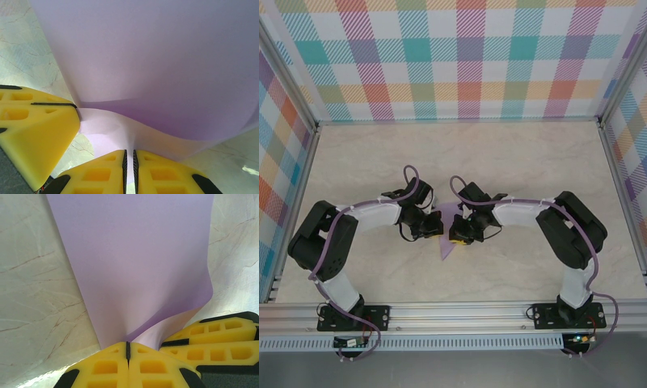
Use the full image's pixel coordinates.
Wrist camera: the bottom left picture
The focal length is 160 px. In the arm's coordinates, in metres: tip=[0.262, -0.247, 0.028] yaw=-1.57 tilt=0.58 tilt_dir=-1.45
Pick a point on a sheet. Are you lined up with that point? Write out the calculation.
Sheet: pixel (133, 263)
Where the gripper would land: (118, 340)
Offset right in the image ≈ 0.010 m
Offset up in the image ≈ 0.049 m
Image right, in the arm's axes = (cos(yaw), sin(yaw)) = (cos(-1.57), sin(-1.57)) = (0.001, -1.000)
Image up, in the arm's axes = (-sin(yaw), cos(yaw)) = (1.000, 0.001)
Move = offset right × image right + offset up × image up = 0.010 × (0.001, -1.000) + 0.049 × (1.000, 0.001) = (0.049, -0.010) m
Target = tip + move = (0.262, -0.247) + (0.049, -0.010) = (0.311, -0.257) m
Length of the move = √(0.049² + (-0.010)²) = 0.050 m
Lined up (within 0.02 m)? 0.050 ≥ 0.02, so no
